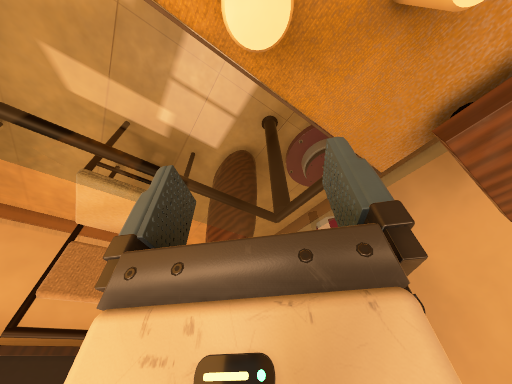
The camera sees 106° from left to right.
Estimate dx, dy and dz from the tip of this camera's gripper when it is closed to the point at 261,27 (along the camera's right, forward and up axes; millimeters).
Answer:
(7, 21, 118)

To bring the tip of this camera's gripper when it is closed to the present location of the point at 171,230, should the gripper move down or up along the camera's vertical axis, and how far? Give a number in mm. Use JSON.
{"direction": "down", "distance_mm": 34}

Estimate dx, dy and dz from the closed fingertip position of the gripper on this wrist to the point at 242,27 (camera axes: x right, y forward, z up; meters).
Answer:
(-0.008, 0.021, 0.117)

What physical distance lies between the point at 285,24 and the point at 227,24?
45 mm

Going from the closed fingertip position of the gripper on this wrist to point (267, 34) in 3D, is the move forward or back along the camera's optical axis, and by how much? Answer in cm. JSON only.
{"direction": "forward", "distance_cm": 2.4}

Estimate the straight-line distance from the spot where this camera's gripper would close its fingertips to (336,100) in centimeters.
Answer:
25.9

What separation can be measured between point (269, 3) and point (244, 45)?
3.2 cm

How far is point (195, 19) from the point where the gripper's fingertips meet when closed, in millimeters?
232

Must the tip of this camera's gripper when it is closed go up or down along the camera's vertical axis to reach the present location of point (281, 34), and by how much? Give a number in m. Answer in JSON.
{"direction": "up", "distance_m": 0.115}

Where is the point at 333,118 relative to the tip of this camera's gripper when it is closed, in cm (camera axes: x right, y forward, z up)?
(13.6, 20.0, 11.4)

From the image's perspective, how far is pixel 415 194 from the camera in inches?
45.71

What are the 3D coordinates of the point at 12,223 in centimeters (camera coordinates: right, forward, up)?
(-206.1, 163.0, -26.7)

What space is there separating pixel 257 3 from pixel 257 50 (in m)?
0.029

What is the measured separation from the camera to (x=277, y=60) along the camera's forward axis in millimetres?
266

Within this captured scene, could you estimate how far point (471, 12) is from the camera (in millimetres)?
235

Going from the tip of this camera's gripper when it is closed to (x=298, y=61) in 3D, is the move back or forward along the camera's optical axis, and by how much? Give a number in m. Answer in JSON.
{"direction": "forward", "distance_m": 0.137}

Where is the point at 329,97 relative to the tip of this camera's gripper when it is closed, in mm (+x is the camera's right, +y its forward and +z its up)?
(119, 174, 138)

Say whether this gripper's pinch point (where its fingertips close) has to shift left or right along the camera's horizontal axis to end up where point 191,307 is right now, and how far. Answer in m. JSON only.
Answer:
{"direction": "left", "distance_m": 0.016}

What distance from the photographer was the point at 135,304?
60mm

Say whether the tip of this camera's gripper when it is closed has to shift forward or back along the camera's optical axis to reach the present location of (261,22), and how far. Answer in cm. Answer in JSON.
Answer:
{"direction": "forward", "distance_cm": 1.9}
